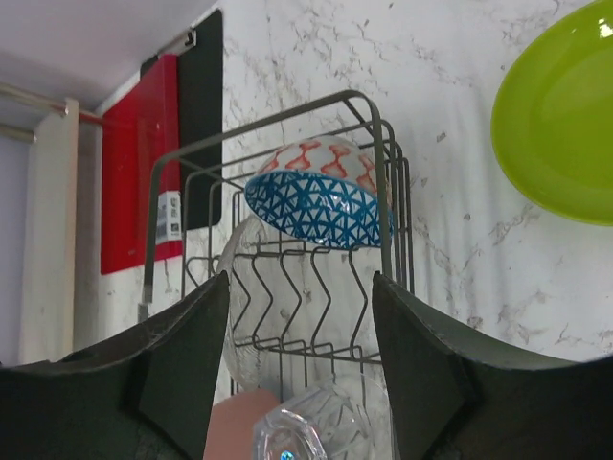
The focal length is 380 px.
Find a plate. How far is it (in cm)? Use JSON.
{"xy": [552, 115], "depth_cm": 26.4}
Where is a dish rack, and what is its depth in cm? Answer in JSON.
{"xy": [307, 347], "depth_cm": 37.9}
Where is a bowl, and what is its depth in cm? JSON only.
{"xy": [313, 189], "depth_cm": 33.1}
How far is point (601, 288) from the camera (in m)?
0.243
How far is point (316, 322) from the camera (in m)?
0.375
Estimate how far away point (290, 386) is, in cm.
38.7
